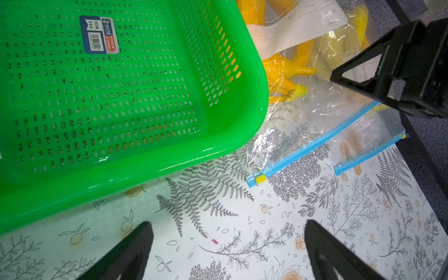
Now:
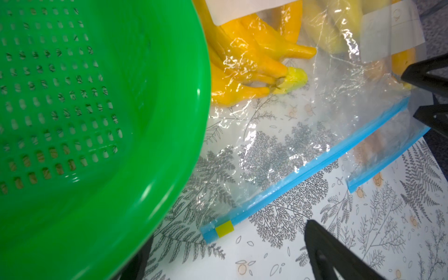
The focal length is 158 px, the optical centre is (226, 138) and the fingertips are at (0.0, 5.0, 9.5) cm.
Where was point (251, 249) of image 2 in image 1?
[269, 199]
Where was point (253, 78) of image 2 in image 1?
[276, 91]
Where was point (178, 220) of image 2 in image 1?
[227, 173]
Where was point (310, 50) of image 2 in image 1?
[311, 70]
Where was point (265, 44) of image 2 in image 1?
[282, 69]
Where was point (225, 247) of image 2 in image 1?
[254, 194]
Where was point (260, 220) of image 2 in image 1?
[275, 183]
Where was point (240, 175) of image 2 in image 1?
[262, 152]
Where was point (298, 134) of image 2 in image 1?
[300, 132]
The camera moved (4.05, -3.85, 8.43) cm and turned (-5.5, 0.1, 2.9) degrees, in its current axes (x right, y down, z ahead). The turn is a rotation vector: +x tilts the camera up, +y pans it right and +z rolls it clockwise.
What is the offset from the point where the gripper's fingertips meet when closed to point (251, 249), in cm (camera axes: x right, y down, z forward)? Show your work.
In image 1: (269, 199)
Lens distortion: small
With the camera's turn undone = (269, 199) rotated by (5.5, -0.1, -2.9) degrees = (270, 180)
Parallax in y = 180 - 249 = -69 px
Pixels from centre = 180 - 138 = 42 px
Depth = (focal length · move down - pixels from centre · move ahead) / parallax = (158 · (-3.85) - 42 · 8.43) / (-69) = (-608.3 - 354.06) / (-69) = -962.36 / (-69) = 13.9 cm
Right of the camera ≈ 2.2 cm
Down from the camera ≈ 9.2 cm
From the fingertips = (right, down, depth) - fingertips = (2.2, 9.2, 13.9) - (0.0, 5.0, 9.5) = (2.2, 4.2, 4.4) cm
Would the fingertips close on that exact spot? no
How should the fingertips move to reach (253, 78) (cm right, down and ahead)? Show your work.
In image 1: (276, 91)
Lens distortion: small, but non-square pixels can throw off triangulation
Depth ≈ 14.6 cm
Right of the camera ≈ 2.5 cm
Down from the camera ≈ -5.2 cm
From the fingertips = (right, down, depth) - fingertips = (2.5, -5.2, 14.6) - (0.0, 5.0, 9.5) = (2.5, -10.2, 5.1) cm
Would the fingertips close on that exact spot? no
